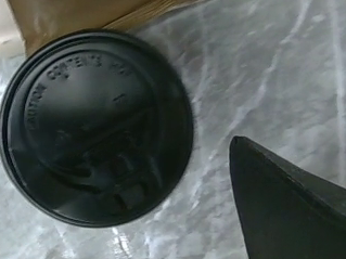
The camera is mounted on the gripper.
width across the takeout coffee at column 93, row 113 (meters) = 0.087
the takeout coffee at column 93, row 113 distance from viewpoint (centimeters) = 18.4
